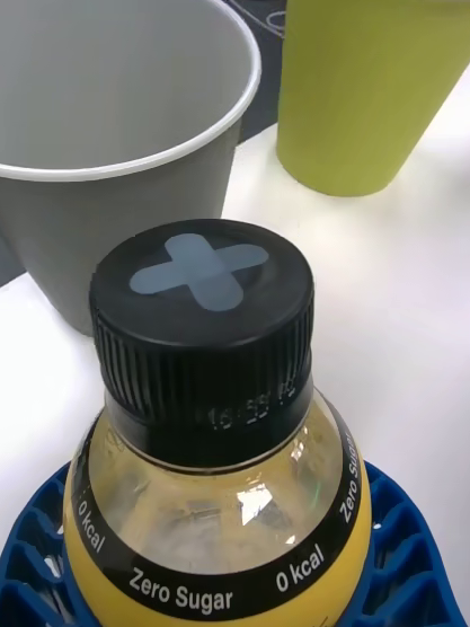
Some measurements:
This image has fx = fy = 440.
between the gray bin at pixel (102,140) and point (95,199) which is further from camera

Probably the gray bin at pixel (102,140).

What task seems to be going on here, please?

Possibly sorting a bottle into a bin

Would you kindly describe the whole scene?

A bottle with a black cap and a yellow and black label reading "Zero Sugar" and "0 kcal" is in the foreground, with blue ribbed gripper-like parts on either side of it. Behind it, a gray bin and a yellow-green bin stand on a white surface. The cap has a lighter cross-shaped mark on top.

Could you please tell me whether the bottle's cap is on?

Yes, it is on.

